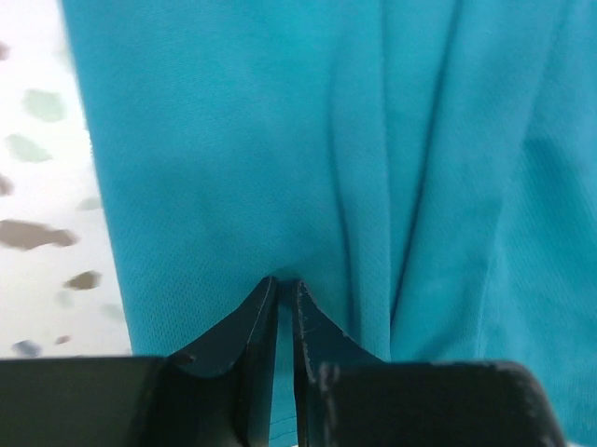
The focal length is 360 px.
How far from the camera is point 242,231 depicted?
136mm

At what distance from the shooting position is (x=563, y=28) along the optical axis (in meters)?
0.130

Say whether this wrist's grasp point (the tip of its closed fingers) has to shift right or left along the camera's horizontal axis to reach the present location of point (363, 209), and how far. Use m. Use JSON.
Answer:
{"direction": "right", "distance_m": 0.030}

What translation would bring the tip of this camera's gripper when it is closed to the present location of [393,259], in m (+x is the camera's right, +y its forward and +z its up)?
(0.044, 0.000, 0.011)

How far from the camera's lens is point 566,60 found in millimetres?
133

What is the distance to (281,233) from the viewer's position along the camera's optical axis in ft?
0.455

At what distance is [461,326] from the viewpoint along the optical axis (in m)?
0.156

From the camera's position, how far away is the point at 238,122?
0.421 ft

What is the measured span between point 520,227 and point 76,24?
0.582ft

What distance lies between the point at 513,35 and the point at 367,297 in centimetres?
11.0

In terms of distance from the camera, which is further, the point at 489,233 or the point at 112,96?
the point at 489,233

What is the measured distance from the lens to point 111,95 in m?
0.117

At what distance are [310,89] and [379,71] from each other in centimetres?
2.5

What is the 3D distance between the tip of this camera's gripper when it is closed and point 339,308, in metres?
0.024

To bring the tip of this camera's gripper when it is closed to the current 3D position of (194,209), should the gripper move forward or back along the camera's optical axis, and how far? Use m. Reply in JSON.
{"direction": "back", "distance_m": 0.019}

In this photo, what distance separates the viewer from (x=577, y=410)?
0.172 metres

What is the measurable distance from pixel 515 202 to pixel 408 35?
0.080 m

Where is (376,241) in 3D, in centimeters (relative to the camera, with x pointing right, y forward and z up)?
(2.8, 14.0, -0.6)

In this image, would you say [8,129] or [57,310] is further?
[57,310]

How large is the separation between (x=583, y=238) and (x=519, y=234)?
25 millimetres

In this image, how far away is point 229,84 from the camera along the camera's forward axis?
12.5 centimetres

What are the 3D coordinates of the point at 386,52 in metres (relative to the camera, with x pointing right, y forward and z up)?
(0.029, 0.127, 0.061)

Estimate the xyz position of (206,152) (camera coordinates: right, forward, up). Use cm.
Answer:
(-3.4, 12.7, 2.6)

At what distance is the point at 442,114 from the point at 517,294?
87 millimetres
